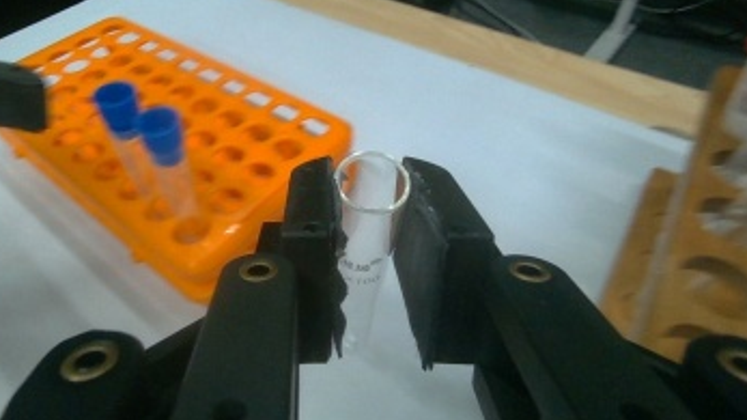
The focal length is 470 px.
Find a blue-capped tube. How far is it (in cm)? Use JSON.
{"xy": [117, 93], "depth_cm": 17.8}
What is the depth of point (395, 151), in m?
0.32
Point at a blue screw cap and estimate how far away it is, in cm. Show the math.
Location: (160, 119)
Opposite edges: (152, 108), (175, 161)
Apparent size = √((175 − 152)² + (161 − 108)²) = 58 px
Real size ≈ 2.1 cm
Distance = focal length × real size / apparent size = 470 × 2.1 / 58 = 17.0 cm
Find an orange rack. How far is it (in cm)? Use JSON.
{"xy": [255, 130], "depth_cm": 27.0}
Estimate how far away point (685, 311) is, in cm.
13.9
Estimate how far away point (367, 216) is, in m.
0.09
